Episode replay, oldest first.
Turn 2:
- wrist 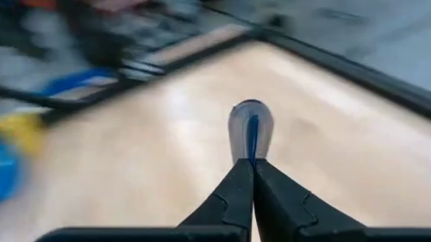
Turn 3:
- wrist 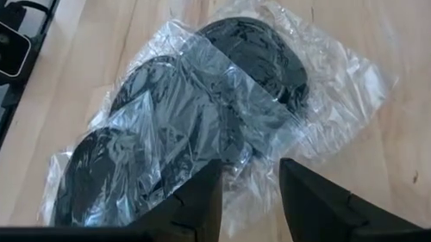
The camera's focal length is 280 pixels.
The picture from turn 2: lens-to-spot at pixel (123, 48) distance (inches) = 25
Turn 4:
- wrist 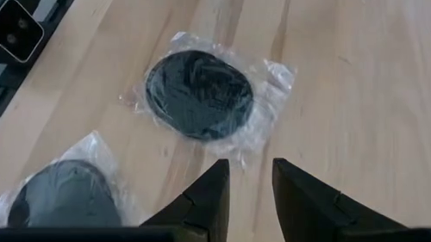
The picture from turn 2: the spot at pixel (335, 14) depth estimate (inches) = 120
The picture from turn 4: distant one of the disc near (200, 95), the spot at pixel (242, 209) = disc near (200, 95)
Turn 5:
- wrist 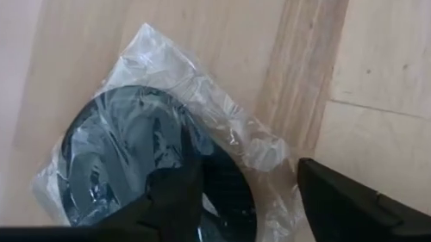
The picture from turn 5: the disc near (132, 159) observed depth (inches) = 5
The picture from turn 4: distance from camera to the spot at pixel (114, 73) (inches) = 10
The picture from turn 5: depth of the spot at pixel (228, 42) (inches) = 4
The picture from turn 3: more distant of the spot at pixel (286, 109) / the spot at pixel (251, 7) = spot at pixel (251, 7)
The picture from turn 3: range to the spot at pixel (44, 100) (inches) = 9
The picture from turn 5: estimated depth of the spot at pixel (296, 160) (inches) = 4
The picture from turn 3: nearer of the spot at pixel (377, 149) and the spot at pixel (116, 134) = spot at pixel (377, 149)
